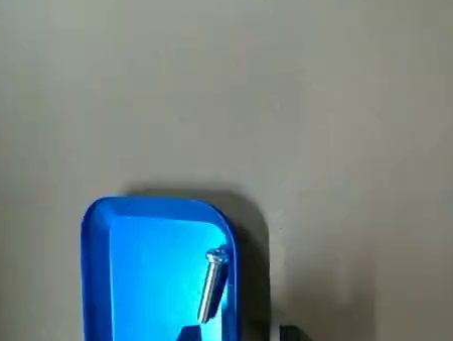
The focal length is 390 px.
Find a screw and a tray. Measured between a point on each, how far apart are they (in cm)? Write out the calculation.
Screw: at (212, 282), depth: about 16.0 cm
Tray: at (132, 295), depth: about 18.6 cm
Difference in the image plane: about 4.3 cm
Depth difference = 18.6 - 16.0 = 2.6 cm
Straight-line distance = sqrt(difference in the image plane^2 + depth difference^2) = sqrt(4.3^2 + 2.6^2) = 5.0 cm
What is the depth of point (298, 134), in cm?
15.0
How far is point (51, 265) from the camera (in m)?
0.22
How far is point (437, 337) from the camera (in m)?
0.13
